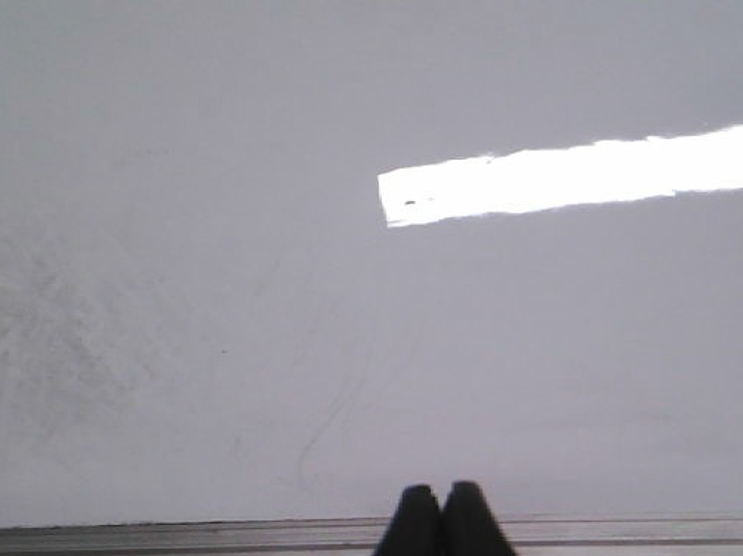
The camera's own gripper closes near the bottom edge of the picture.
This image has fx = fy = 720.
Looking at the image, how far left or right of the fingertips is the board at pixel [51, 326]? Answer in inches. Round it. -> Left 7 inches.
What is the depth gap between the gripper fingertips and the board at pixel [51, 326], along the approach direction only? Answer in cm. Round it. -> 20 centimetres.
